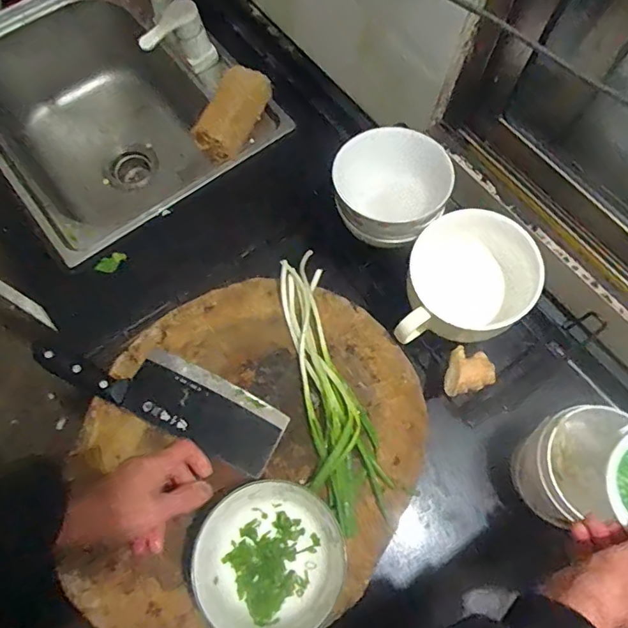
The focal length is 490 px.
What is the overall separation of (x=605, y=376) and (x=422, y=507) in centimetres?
26.9

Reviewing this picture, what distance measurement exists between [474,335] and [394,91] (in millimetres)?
371

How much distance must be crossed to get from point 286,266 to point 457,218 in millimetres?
213

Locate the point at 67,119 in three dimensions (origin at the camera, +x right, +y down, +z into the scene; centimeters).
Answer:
(-50.8, -40.2, 101.8)

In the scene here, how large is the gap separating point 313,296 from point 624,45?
1.343ft

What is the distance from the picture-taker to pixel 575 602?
382mm

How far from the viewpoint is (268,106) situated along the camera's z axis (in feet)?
2.63

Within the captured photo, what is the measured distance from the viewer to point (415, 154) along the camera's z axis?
0.61m

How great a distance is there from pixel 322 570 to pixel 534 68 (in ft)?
1.89

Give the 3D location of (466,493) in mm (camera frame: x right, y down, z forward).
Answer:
(188, 222, 611)

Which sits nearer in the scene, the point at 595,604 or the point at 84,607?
the point at 595,604

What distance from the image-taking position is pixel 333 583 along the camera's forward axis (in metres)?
0.48

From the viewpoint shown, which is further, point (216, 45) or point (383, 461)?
point (216, 45)

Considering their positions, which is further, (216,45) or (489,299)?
(216,45)

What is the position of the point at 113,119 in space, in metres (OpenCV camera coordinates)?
(-0.427, -0.413, 1.050)

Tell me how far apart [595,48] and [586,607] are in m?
0.51

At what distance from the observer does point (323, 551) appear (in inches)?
19.65

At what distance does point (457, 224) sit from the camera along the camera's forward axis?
58.7cm

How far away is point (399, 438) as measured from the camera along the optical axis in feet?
1.85

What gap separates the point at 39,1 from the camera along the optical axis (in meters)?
0.88

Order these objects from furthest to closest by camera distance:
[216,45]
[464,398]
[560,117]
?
[216,45] > [464,398] > [560,117]

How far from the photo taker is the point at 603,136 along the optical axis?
0.56 metres

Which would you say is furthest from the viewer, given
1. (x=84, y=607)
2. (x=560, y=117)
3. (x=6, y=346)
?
(x=6, y=346)
